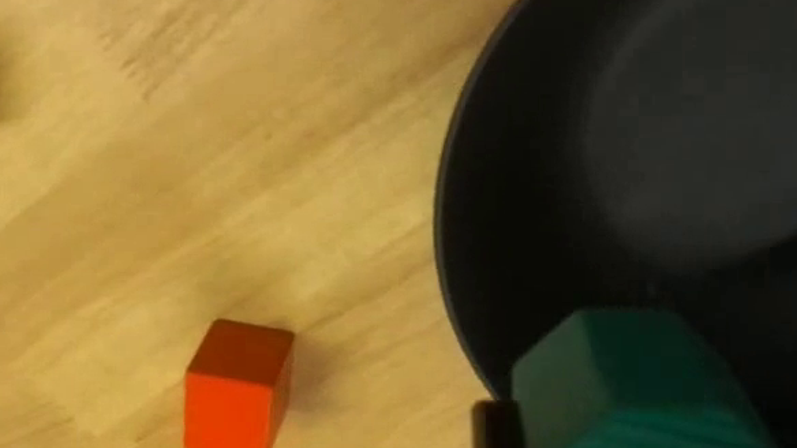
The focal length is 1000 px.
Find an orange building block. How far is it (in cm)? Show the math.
Position in the image: (239, 370)
Endpoints: (186, 382), (285, 399)
Apparent size = √((285 - 186)² + (399 - 382)²) = 100 px
Real size ≈ 3.1 cm
Distance from the camera = focal length × real size / apparent size = 1000 × 3.1 / 100 = 31.0 cm
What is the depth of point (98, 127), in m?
0.30
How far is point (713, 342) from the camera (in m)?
0.31
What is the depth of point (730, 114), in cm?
28.3
